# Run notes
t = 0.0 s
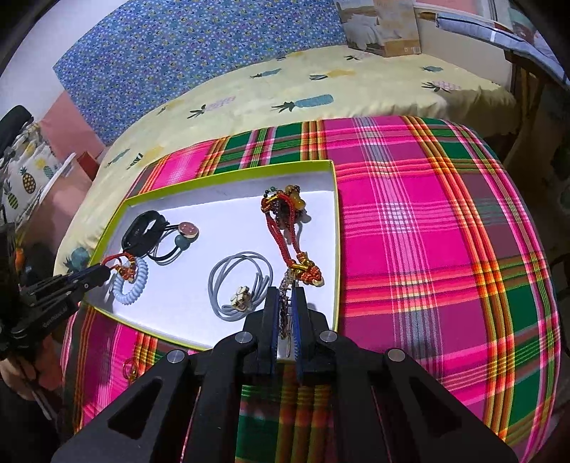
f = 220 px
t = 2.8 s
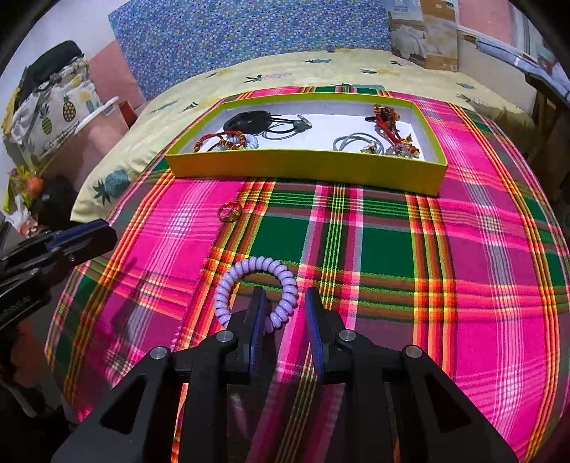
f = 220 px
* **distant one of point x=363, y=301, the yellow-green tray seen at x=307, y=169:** the yellow-green tray seen at x=307, y=169
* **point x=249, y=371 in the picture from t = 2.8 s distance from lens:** 0.065m
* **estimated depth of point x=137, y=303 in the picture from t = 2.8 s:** 0.143m
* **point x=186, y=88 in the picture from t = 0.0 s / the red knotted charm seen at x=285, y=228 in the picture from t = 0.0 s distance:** 1.328m
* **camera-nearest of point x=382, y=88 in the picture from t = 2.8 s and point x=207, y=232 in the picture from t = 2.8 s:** point x=207, y=232 in the picture from t = 2.8 s
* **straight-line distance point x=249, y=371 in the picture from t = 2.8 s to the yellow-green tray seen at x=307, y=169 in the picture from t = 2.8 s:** 0.155m
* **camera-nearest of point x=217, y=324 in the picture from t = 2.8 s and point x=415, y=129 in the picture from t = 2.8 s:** point x=217, y=324 in the picture from t = 2.8 s
